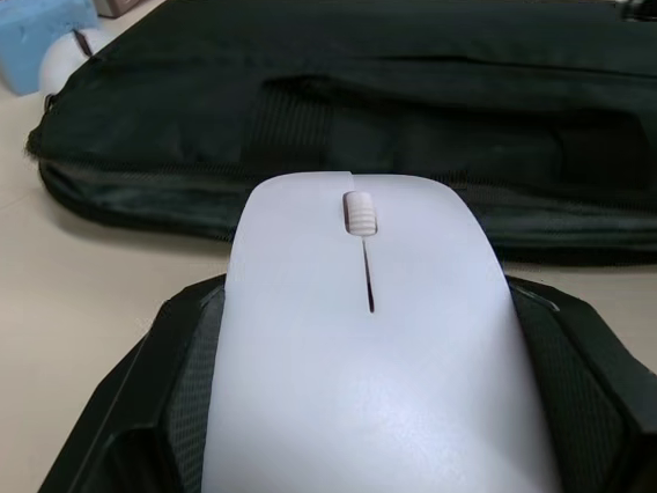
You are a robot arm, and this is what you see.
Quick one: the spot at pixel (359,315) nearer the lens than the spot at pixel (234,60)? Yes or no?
yes
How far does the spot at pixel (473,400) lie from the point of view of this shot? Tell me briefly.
Roughly 71 millimeters.
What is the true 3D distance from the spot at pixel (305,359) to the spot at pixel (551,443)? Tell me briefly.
About 39 millimeters apart.
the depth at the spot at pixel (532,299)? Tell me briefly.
Looks like 81 millimeters.
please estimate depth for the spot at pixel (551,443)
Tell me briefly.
Depth: 69 millimeters.
